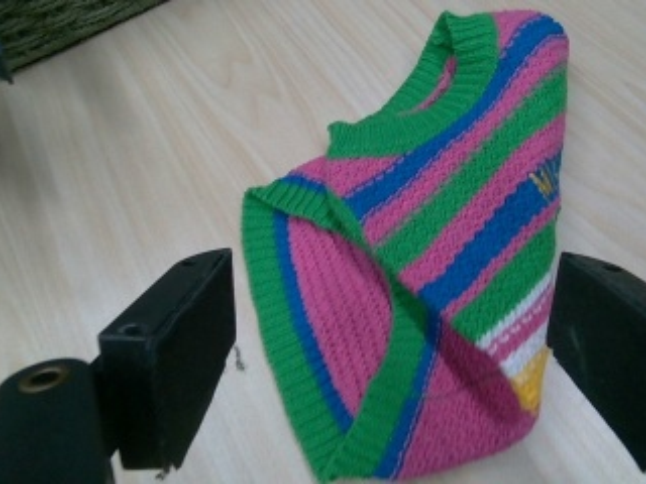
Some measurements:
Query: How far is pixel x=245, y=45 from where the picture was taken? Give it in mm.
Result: 295mm.
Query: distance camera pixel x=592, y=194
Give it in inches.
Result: 8.2in.
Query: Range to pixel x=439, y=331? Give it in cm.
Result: 18.8cm.
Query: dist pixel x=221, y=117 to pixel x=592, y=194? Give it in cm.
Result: 21.2cm.
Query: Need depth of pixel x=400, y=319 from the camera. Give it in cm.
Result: 19.5cm.
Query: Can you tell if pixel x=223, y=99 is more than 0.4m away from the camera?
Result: Nope.
